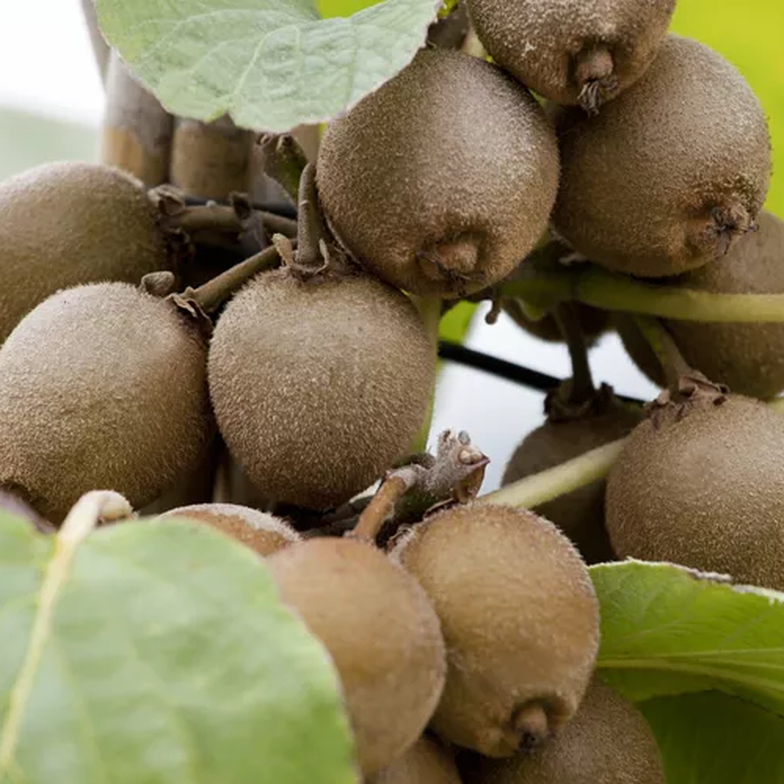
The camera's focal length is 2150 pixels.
Measured from the camera, the closer of the small unripe kiwi at <38, 251> and the kiwi fruit at <504, 624> is the kiwi fruit.
Given point <98, 645> and the green unripe fruit at <96, 400>, the farther one from the lens is the green unripe fruit at <96, 400>.
Looking at point <356, 261> and point <273, 740>, the camera sits closer to point <273, 740>.
The distance from the camera to point <264, 449> is 17.5 inches.
The kiwi fruit at <504, 624> and the green unripe fruit at <96, 400> sit about 3.9 inches from each other.
